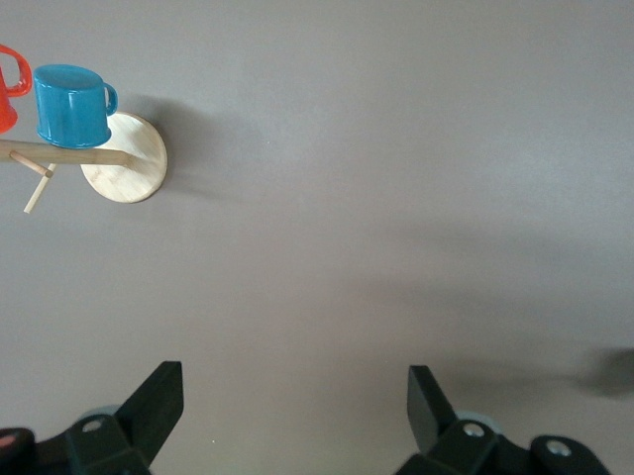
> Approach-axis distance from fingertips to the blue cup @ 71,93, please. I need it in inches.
Approx. 10.1 inches.
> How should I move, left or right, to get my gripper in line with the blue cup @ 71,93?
Left.
